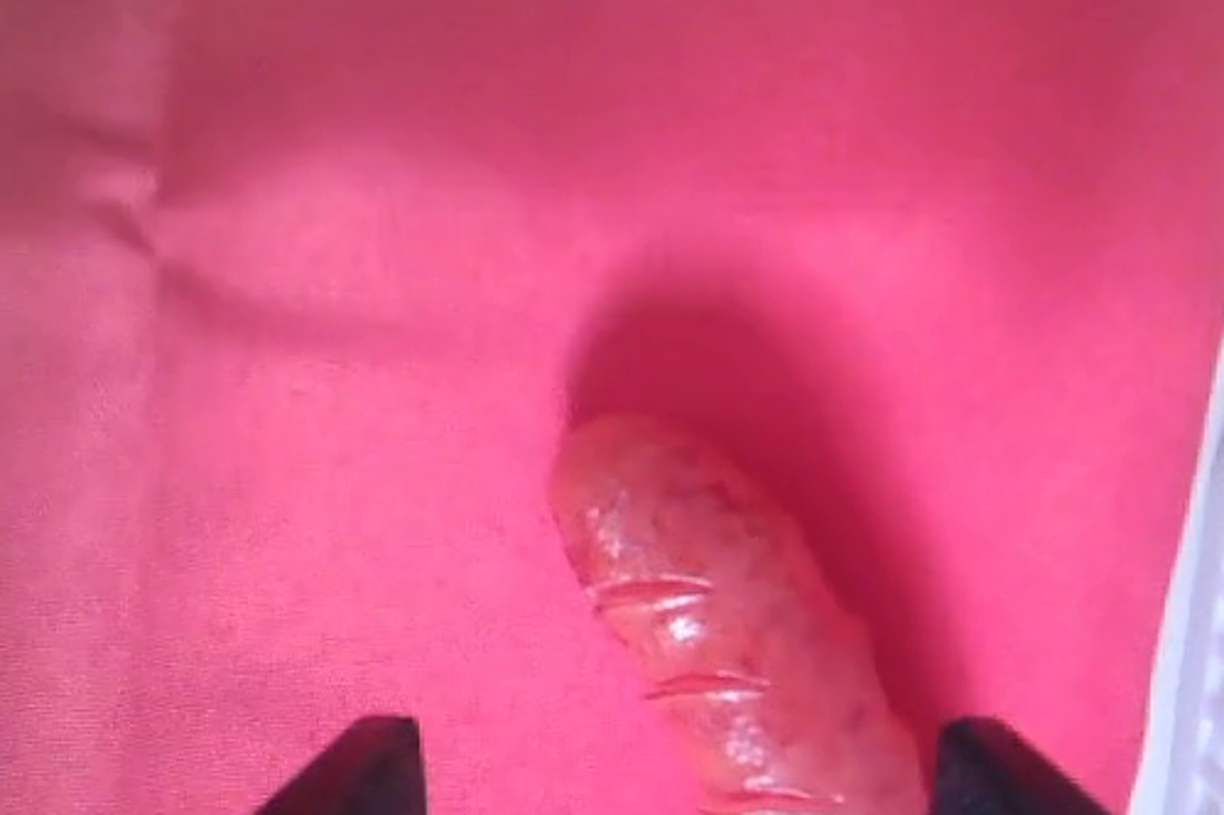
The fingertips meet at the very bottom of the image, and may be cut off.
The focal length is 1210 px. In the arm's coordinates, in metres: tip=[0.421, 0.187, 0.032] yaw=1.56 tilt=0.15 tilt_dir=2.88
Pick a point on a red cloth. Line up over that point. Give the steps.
Red cloth: pixel (283, 219)
Where the gripper would land: (678, 715)
Offset right in the picture ≈ -0.049 m
Offset up in the picture ≈ 0.055 m
Picture right, in the arm's axes = (cos(yaw), sin(yaw)) = (cos(1.56), sin(1.56)) = (0.011, 1.000)
Picture up, in the arm's axes = (-sin(yaw), cos(yaw)) = (-1.000, 0.011)
Move = offset right × picture right + offset up × picture up = -0.049 × (0.011, 1.000) + 0.055 × (-1.000, 0.011) = (-0.056, -0.048) m
Goal = tip + move = (0.421, 0.187) + (-0.056, -0.048) = (0.365, 0.139) m
Distance to move = √((-0.056)² + (-0.048)²) = 0.074 m
Lined up before moving (within 0.02 m)? 0.074 ≥ 0.02, so no
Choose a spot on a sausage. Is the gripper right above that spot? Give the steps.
Sausage: pixel (692, 565)
Where the gripper would land: (678, 715)
Offset right in the picture ≈ 0.002 m
Offset up in the picture ≈ 0.018 m
Picture right, in the arm's axes = (cos(yaw), sin(yaw)) = (cos(1.56), sin(1.56)) = (0.011, 1.000)
Picture up, in the arm's axes = (-sin(yaw), cos(yaw)) = (-1.000, 0.011)
Move = offset right × picture right + offset up × picture up = 0.002 × (0.011, 1.000) + 0.018 × (-1.000, 0.011) = (-0.018, 0.002) m
Goal = tip + move = (0.421, 0.187) + (-0.018, 0.002) = (0.403, 0.189) m
Distance to move = √((-0.018)² + 0.002²) = 0.018 m
Lined up (within 0.02 m)? 0.018 < 0.02, so yes
